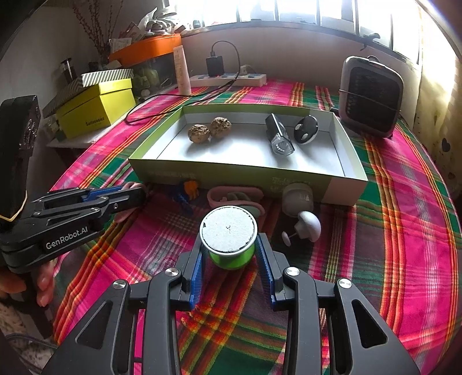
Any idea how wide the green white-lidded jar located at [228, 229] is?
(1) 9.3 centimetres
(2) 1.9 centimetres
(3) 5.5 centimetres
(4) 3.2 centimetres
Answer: 4
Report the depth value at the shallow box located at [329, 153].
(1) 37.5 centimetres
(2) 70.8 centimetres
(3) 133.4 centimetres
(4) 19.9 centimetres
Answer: 4
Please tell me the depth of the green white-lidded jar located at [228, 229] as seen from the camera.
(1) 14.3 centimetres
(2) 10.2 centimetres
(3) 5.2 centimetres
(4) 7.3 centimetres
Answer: 2
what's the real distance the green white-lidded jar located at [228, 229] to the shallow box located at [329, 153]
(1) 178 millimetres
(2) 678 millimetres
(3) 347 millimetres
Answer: 1
